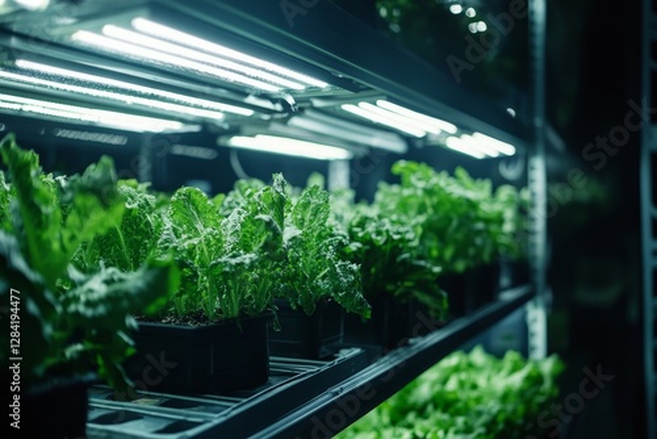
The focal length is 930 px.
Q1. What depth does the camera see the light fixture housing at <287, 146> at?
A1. 2.19m

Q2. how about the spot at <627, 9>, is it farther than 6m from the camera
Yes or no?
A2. No

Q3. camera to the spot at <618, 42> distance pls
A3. 2.70m

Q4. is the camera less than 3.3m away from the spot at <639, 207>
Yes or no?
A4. Yes

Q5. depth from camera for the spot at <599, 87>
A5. 2.77m

